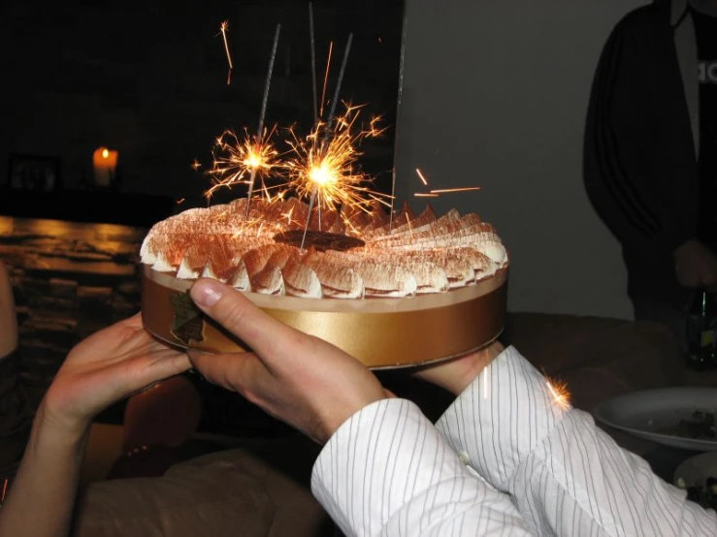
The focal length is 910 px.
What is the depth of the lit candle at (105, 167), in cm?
343.9
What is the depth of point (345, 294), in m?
0.846
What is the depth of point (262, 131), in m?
1.006
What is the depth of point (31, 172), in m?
3.533
